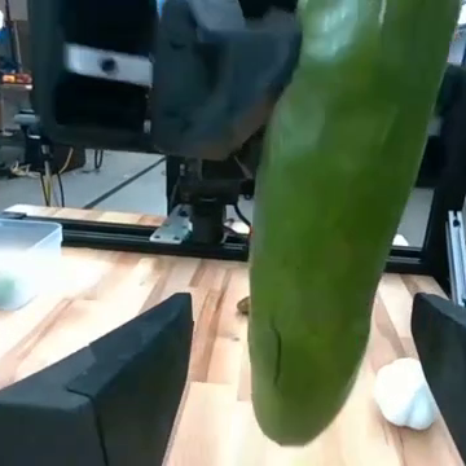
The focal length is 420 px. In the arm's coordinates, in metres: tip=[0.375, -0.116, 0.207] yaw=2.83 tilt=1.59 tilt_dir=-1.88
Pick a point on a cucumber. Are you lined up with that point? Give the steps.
Cucumber: pixel (354, 110)
Where the gripper would land if lowered straight down: (305, 310)
Offset right in the picture ≈ 0.003 m
Offset up in the picture ≈ 0.001 m
Picture right, in the arm's axes = (cos(yaw), sin(yaw)) = (cos(2.83), sin(2.83)) = (-0.952, 0.307)
Picture up, in the arm's axes = (-sin(yaw), cos(yaw)) = (-0.307, -0.952)
Move = offset right × picture right + offset up × picture up = 0.003 × (-0.952, 0.307) + 0.001 × (-0.307, -0.952) = (-0.003, 0.000) m
Target = tip + move = (0.375, -0.116) + (-0.003, 0.000) = (0.372, -0.116) m
Distance to move = √((-0.003)² + 0.000²) = 0.003 m
Lined up (within 0.02 m)? 0.003 < 0.02, so yes
